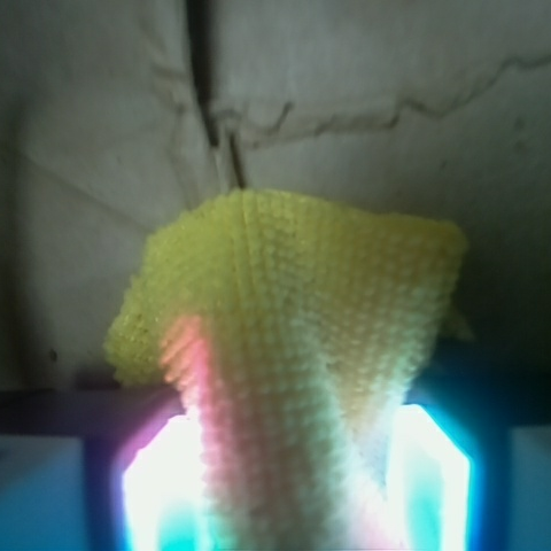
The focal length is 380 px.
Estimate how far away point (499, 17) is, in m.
0.049
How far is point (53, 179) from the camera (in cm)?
6.0
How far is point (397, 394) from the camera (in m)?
0.062
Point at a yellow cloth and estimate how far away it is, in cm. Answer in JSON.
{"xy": [289, 310], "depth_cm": 5.8}
